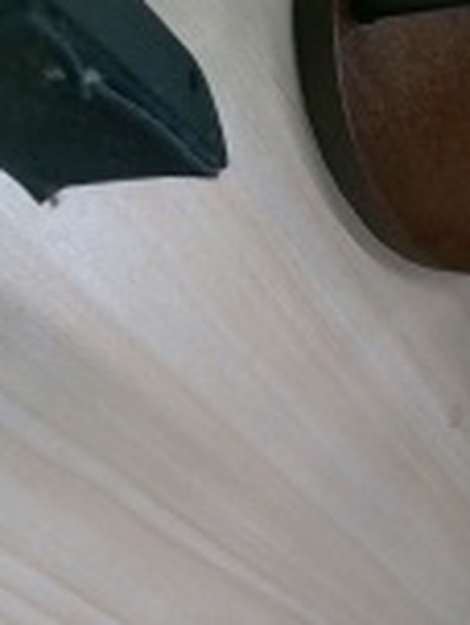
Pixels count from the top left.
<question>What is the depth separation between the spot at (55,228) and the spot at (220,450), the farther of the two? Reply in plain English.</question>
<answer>The spot at (220,450) is farther by 3cm.</answer>
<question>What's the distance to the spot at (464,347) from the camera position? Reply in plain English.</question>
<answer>Roughly 23cm from the viewpoint.</answer>
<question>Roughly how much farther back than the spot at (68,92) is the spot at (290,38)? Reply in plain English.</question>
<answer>Depth difference is 10cm.</answer>
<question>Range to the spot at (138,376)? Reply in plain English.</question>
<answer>17cm or so.</answer>
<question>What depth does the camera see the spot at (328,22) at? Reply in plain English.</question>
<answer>17cm or so.</answer>
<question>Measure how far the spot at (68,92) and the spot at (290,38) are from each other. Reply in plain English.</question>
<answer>Roughly 11cm in a straight line.</answer>
